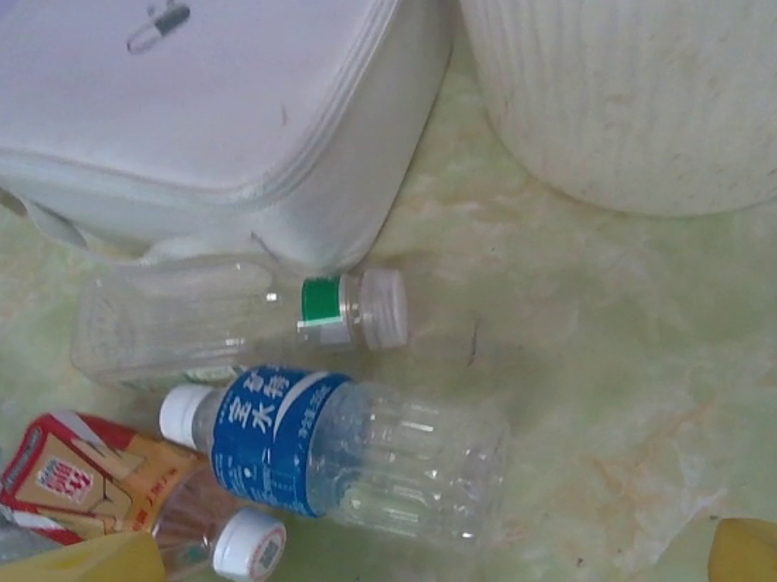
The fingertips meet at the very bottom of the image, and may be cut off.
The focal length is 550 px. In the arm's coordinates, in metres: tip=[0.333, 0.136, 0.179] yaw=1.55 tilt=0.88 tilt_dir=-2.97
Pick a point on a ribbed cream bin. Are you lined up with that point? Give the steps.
Ribbed cream bin: pixel (674, 99)
Where the gripper would land if lowered vertically: (522, 574)
Offset right in the picture ≈ 0.082 m
Offset up in the picture ≈ 0.162 m
Picture right, in the arm's axes = (cos(yaw), sin(yaw)) = (cos(1.55), sin(1.55)) = (0.021, 1.000)
Picture up, in the arm's axes = (-sin(yaw), cos(yaw)) = (-1.000, 0.021)
Move = offset right × picture right + offset up × picture up = 0.082 × (0.021, 1.000) + 0.162 × (-1.000, 0.021) = (-0.160, 0.085) m
Target = tip + move = (0.333, 0.136) + (-0.160, 0.085) = (0.173, 0.221) m
Distance to move = √((-0.160)² + 0.085²) = 0.181 m
Lined up (within 0.02 m)? 0.181 ≥ 0.02, so no
